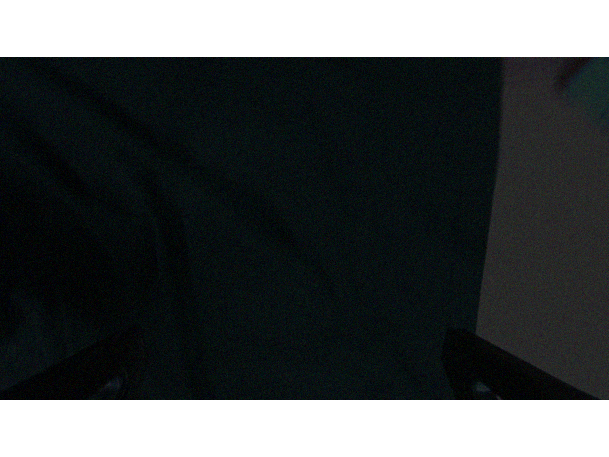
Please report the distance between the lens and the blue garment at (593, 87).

159 millimeters

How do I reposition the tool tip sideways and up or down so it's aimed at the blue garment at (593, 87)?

right 151 millimeters / up 71 millimeters

